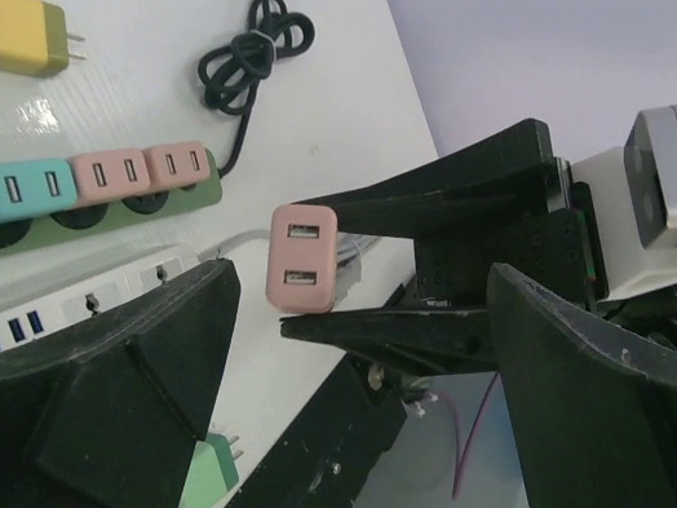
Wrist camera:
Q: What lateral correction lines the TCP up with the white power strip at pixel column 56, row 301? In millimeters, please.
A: Left by 178 mm
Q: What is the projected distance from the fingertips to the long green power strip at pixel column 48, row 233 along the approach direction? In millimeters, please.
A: Approx. 88 mm
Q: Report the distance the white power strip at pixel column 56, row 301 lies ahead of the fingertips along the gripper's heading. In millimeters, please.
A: Approx. 56 mm
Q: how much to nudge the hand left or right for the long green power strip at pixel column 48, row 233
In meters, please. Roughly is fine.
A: Left by 0.19 m
